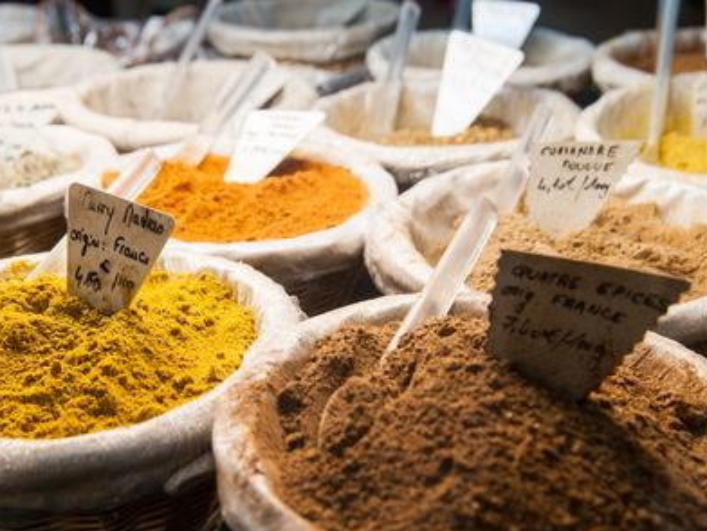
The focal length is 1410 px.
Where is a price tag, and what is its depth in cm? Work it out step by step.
Pixel: (572, 316)
Opposite edges: (489, 326), (688, 286)
Apparent size = sqrt((688 - 489)**2 + (326 - 286)**2) = 203 px
Real size ~ 12.0 cm
Distance from the camera = focal length * real size / apparent size = 1410 * 12.0 / 203 = 83.3 cm
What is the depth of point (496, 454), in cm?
80.2
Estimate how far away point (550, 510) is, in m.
0.781
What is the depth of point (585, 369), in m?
0.835
